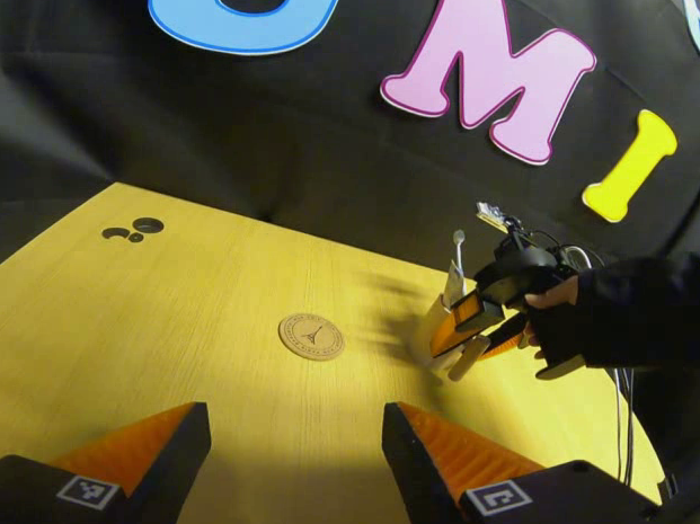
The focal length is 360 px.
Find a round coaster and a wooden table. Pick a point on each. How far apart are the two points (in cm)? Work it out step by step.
Round coaster: at (310, 336), depth: about 46.3 cm
Wooden table: at (89, 343), depth: about 32.6 cm
Difference in the image plane: about 23.8 cm
Depth difference = 46.3 - 32.6 = 13.7 cm
Straight-line distance = sqrt(difference in the image plane^2 + depth difference^2) = sqrt(23.8^2 + 13.7^2) = 27.5 cm
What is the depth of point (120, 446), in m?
0.10
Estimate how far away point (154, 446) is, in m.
0.11
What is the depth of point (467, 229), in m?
0.67
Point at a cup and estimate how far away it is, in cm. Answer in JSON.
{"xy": [424, 337], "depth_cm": 47.2}
